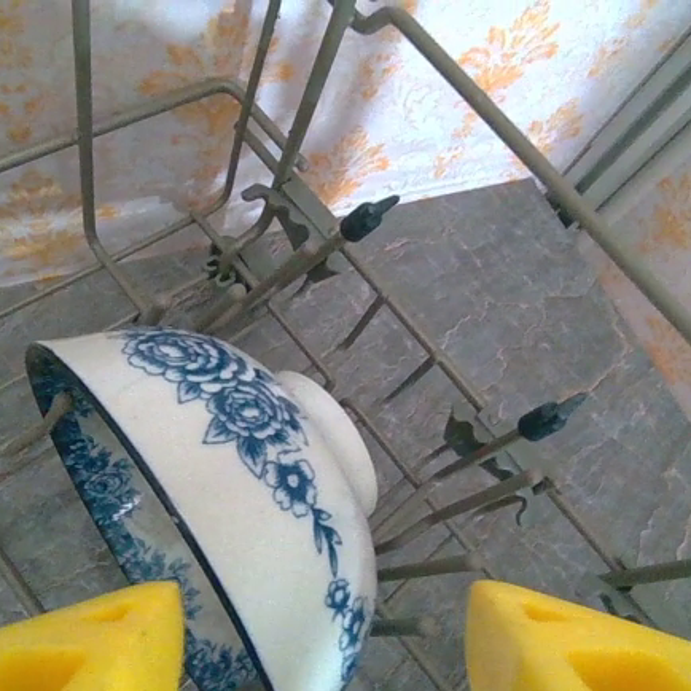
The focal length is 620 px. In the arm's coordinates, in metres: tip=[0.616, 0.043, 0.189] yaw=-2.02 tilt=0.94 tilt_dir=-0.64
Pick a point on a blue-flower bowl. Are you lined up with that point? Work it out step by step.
Blue-flower bowl: at (257, 480)
Going straight down, the gripper lands at: (301, 621)
Offset right in the picture ≈ -0.010 m
Offset up in the picture ≈ 0.023 m
Picture right, in the arm's axes = (cos(yaw), sin(yaw)) = (cos(-2.02), sin(-2.02)) = (-0.434, -0.901)
Picture up, in the arm's axes = (-sin(yaw), cos(yaw)) = (0.901, -0.434)
Move = offset right × picture right + offset up × picture up = -0.010 × (-0.434, -0.901) + 0.023 × (0.901, -0.434) = (0.025, -0.001) m
Target = tip + move = (0.616, 0.043) + (0.025, -0.001) = (0.641, 0.042) m
Distance to move = √(0.025² + (-0.001)²) = 0.025 m
Lined up (within 0.02 m)? 0.025 ≥ 0.02, so no
